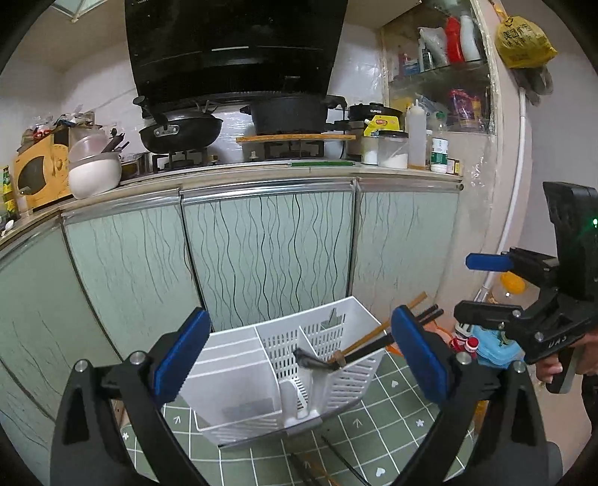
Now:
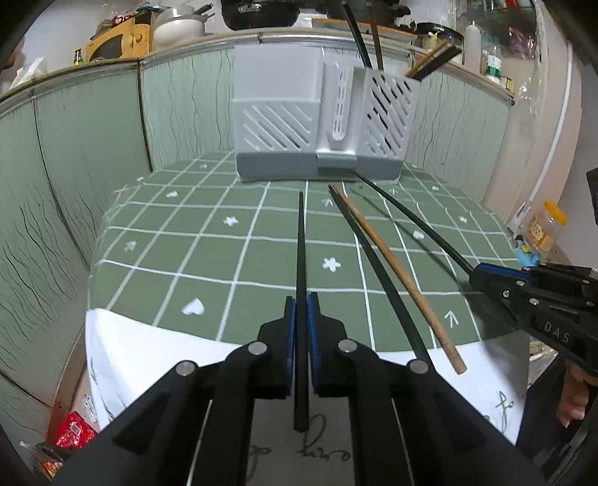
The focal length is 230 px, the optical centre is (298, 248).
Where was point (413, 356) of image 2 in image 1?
out of view
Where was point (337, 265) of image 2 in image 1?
out of view
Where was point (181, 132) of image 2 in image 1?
[123, 300]
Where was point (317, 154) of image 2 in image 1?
[285, 429]
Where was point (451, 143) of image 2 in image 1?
[401, 262]
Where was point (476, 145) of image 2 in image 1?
[426, 251]
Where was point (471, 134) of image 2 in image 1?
[420, 244]
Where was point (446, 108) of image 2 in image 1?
[395, 230]
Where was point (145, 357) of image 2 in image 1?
out of view
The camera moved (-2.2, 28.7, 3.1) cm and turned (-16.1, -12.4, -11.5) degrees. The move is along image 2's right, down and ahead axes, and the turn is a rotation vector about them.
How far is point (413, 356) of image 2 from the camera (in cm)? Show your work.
Same point in image 1: out of view, so can't triangulate
Depth by eye ≈ 12.3 cm
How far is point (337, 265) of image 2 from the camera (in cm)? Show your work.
Same point in image 1: out of view, so can't triangulate
Depth by eye ≈ 18.1 cm
